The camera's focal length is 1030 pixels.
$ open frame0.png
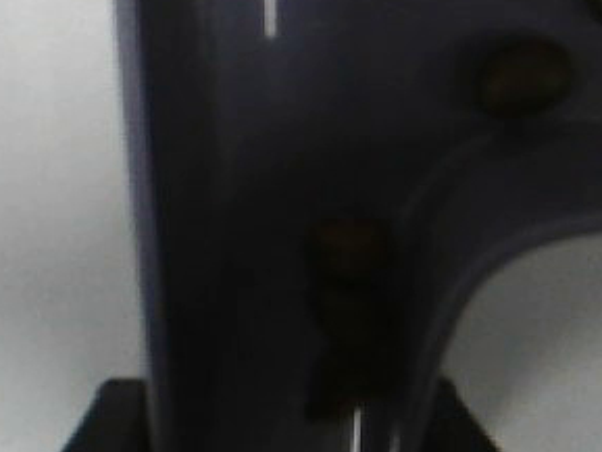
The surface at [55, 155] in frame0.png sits 11.9 cm from the camera.
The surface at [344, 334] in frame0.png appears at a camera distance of 11.8 cm.
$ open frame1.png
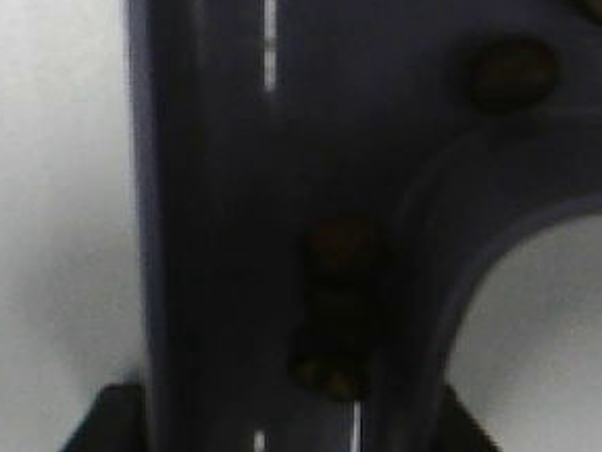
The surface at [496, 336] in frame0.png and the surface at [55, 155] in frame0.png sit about 5.7 cm from each other.
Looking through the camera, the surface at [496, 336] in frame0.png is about 12.5 cm away.
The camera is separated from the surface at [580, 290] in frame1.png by 12.3 cm.
